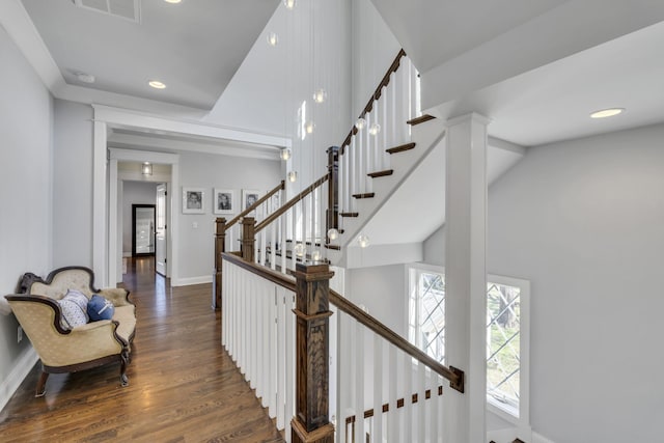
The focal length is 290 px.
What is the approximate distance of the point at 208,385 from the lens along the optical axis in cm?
227

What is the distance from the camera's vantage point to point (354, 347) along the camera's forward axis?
1.54m

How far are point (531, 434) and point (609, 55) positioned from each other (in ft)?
10.6

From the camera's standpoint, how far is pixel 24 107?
99.8 inches

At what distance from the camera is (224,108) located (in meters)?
4.27

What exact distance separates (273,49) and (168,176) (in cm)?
344

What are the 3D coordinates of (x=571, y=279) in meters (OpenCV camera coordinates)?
(2.09, 0.51, 2.58)

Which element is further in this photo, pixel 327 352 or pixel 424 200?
pixel 424 200

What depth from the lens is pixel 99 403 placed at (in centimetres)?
206

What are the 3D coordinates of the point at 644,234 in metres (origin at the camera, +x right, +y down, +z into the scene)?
(2.33, 0.10, 2.20)

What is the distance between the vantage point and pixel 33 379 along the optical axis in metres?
2.40

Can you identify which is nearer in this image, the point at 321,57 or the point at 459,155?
the point at 459,155

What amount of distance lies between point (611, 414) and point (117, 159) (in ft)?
23.0

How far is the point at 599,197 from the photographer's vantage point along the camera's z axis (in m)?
2.40

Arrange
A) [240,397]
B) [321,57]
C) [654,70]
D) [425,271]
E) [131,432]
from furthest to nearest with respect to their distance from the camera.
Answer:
[321,57] > [425,271] > [240,397] > [131,432] > [654,70]

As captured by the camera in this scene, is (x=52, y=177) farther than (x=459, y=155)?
Yes

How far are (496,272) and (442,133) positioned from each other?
173 cm

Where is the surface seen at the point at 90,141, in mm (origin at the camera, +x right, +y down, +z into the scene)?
(-2864, -949, 3496)

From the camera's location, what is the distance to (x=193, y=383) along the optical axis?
7.54 ft

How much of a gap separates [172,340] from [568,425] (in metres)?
3.79

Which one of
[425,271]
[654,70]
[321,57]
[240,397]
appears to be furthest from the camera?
[321,57]

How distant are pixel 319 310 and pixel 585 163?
2600 millimetres

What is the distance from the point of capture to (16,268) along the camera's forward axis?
7.82 ft
